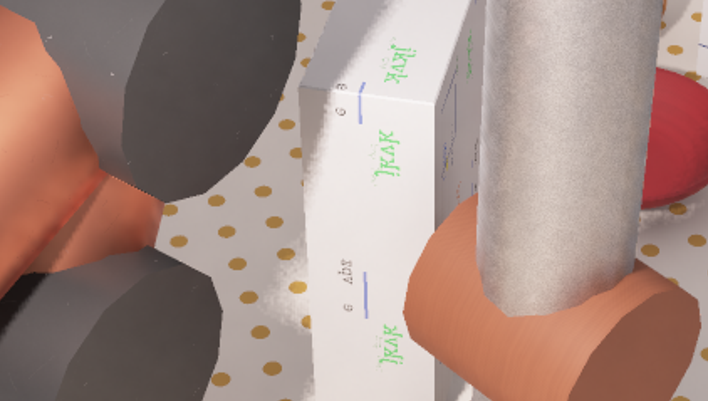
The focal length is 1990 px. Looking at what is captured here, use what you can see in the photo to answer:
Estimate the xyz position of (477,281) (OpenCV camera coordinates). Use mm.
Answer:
(51, 33, 820)

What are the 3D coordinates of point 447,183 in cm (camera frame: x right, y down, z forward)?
(4.2, -0.8, 89.5)

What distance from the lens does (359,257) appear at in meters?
0.90

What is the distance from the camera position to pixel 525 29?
0.72 meters

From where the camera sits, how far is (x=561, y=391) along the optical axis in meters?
0.79

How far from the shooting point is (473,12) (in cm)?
90.2

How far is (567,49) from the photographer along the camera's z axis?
2.345 ft

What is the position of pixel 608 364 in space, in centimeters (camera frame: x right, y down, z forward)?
(10.1, 6.5, 79.9)

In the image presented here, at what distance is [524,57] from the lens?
72.5cm

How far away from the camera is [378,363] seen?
94.4 cm

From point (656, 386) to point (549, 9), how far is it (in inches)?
8.08

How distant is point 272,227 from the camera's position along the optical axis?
3.569ft

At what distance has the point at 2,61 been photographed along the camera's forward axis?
702 millimetres
